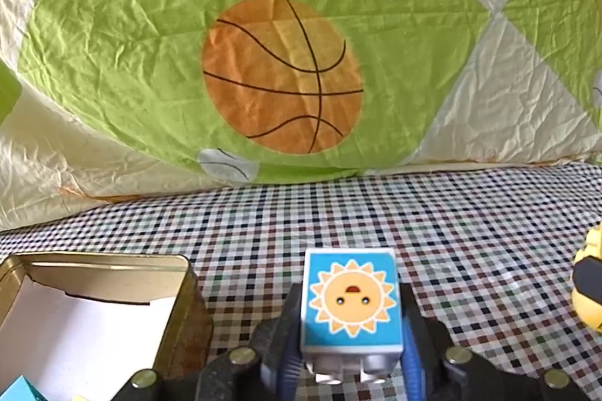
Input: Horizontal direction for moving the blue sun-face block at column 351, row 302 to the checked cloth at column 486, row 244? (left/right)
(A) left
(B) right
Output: (B)
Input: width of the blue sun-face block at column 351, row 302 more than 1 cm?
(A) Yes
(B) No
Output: (A)
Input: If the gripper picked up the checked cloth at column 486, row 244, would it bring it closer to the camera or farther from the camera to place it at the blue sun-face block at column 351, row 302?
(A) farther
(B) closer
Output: (B)
